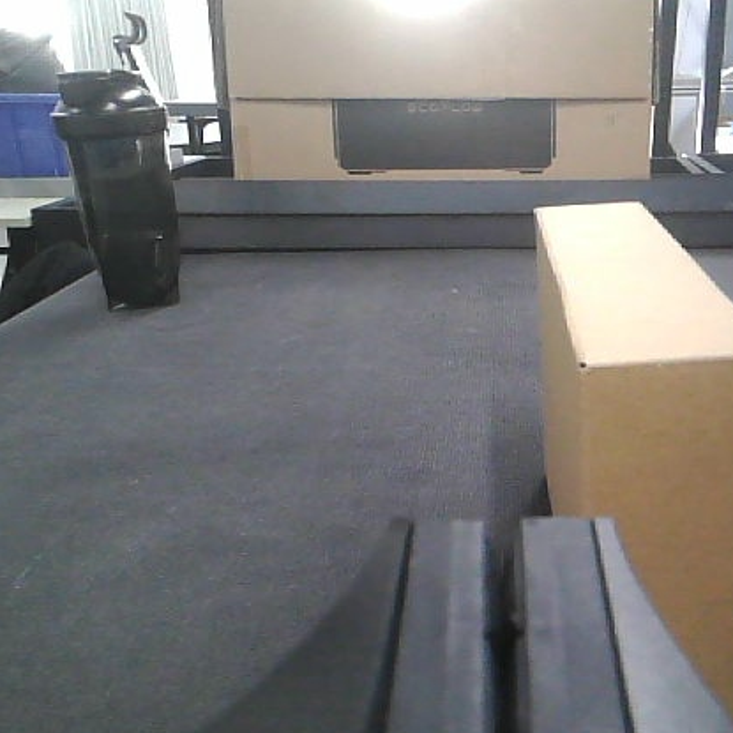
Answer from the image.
How long is the black shaker bottle at its longest point? (Unit: inches)
7.9 in.
How far is the black shaker bottle located at column 110, row 122 from the plain brown rectangular cardboard package located at column 664, row 382? (Unit: inches)
24.7 in.
